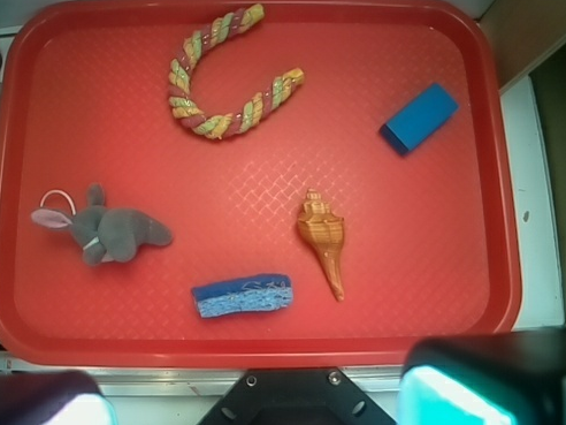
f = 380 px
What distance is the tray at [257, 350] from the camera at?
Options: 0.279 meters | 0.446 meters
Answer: 0.279 meters
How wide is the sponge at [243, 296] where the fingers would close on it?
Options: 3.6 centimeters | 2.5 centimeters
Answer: 2.5 centimeters
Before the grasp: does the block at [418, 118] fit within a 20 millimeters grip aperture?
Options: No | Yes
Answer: No
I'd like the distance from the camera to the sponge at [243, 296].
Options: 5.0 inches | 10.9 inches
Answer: 10.9 inches
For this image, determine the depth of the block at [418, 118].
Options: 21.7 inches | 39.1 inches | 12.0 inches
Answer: 12.0 inches
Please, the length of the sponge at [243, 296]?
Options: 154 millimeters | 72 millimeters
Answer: 72 millimeters
